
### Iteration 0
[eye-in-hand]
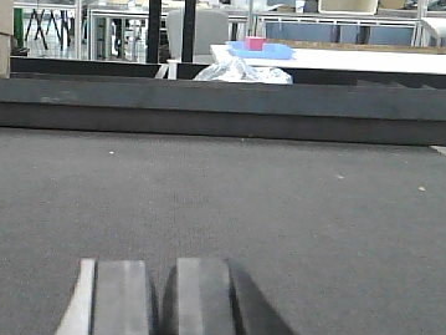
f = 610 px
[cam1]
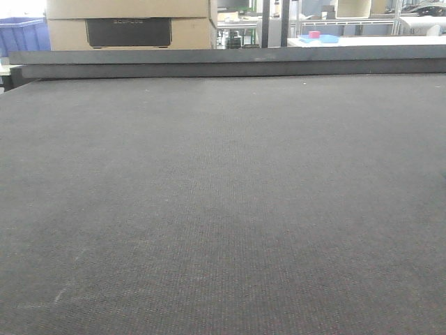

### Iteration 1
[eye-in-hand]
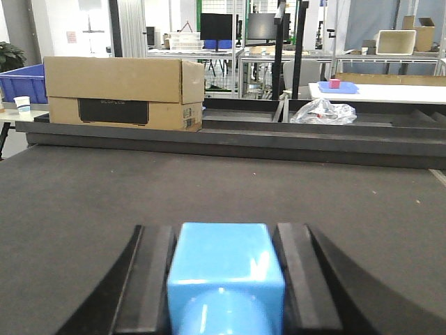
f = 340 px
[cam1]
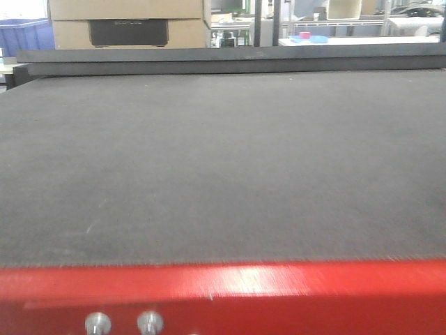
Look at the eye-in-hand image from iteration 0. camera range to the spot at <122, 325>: 9.5 cm
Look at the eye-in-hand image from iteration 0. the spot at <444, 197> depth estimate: 73.9 cm
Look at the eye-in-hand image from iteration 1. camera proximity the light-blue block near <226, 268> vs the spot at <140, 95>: the light-blue block near <226, 268>
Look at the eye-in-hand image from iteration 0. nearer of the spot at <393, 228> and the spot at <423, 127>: the spot at <393, 228>
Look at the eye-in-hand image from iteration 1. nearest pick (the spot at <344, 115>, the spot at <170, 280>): the spot at <170, 280>
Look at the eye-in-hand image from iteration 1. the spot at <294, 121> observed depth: 161.7 cm
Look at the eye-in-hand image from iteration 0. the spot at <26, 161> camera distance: 76.3 cm
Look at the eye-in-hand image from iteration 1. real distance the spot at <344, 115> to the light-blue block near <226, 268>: 163.9 cm
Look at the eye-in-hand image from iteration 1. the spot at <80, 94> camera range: 109.0 cm
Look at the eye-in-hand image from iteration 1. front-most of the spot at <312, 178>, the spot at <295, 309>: the spot at <295, 309>
